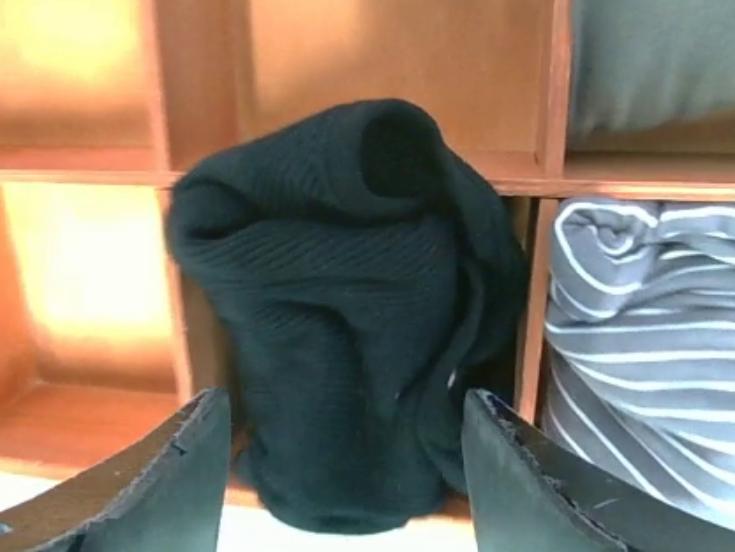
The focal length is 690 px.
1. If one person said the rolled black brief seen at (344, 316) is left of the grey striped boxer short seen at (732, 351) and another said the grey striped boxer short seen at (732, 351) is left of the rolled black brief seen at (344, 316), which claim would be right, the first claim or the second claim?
the first claim
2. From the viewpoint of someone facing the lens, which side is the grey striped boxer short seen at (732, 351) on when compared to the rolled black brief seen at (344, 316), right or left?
left
